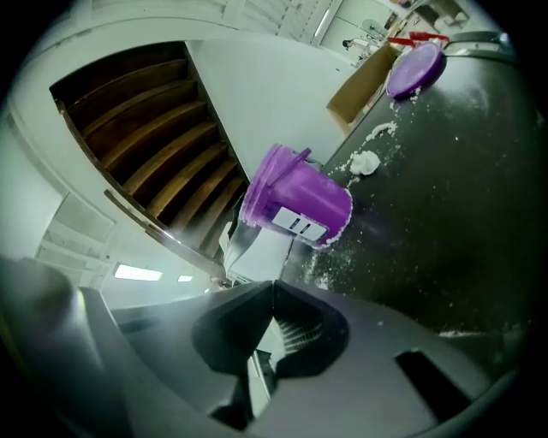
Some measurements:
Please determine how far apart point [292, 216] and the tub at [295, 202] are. I'd say 0.8 inches.
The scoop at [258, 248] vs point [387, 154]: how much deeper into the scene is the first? Looks like 15.2 inches.
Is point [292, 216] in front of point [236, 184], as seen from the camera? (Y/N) Y
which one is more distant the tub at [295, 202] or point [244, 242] Point [244, 242] is further.
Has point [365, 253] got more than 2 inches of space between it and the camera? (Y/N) Y
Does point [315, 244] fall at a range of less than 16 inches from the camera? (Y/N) Y
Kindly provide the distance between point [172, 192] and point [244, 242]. approx 37.7 inches
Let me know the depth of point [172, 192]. The depth is 38.5 inches.
